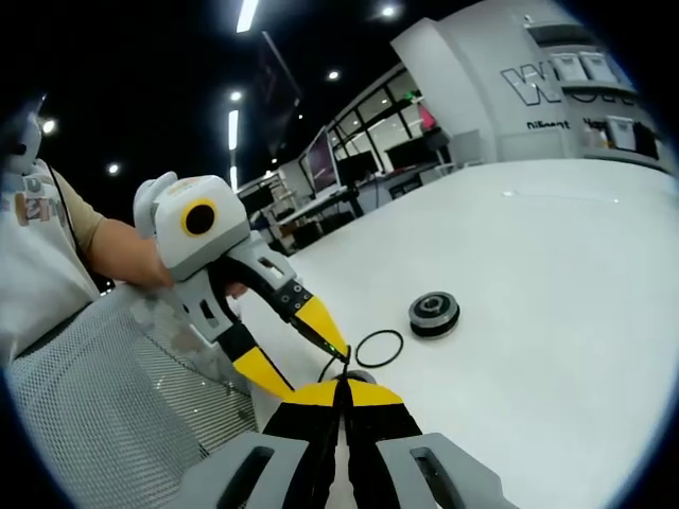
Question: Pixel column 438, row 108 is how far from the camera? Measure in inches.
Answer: Its depth is about 71.6 inches.

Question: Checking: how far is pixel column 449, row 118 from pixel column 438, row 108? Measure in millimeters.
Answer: Around 168 millimeters, point to point.

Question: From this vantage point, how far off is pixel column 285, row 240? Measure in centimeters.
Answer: I'd say 388.7 centimeters.

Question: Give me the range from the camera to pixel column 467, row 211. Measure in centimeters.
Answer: Looks like 38.4 centimeters.

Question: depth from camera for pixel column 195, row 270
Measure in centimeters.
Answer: Roughly 14.6 centimeters from the viewpoint.

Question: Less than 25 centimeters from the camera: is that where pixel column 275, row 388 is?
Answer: Yep

